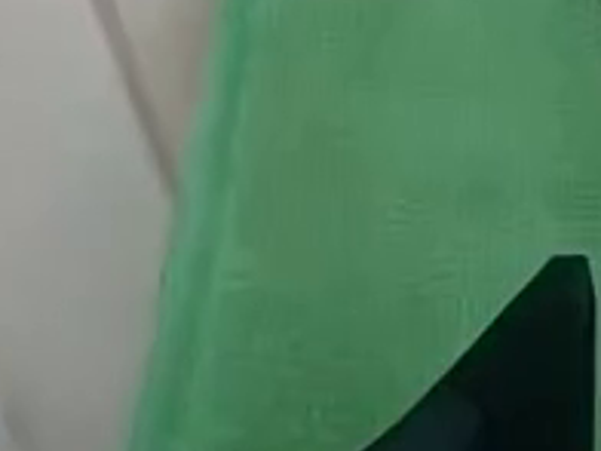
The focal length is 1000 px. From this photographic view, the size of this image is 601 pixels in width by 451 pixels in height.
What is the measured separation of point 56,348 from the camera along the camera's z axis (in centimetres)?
13.4

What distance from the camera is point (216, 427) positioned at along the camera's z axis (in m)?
0.13

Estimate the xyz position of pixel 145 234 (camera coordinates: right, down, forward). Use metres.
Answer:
(-0.020, 0.001, 0.142)

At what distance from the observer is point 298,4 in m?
0.16

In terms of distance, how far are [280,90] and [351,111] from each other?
0.01 metres

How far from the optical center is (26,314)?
13.6 cm

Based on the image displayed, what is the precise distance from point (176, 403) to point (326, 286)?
2.4 centimetres

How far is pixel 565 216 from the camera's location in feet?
0.46

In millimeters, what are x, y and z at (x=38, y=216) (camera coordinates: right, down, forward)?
(-34, -2, 142)

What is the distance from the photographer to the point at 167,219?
144mm

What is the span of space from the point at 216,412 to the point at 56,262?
30mm

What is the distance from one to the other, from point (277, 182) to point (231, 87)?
17mm

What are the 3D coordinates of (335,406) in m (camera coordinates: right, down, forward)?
(0.005, 0.023, 0.130)

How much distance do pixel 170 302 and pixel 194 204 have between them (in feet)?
0.05

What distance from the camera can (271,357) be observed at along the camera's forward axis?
133 millimetres

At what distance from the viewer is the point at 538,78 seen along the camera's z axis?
0.15 m

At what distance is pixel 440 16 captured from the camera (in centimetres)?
16.0
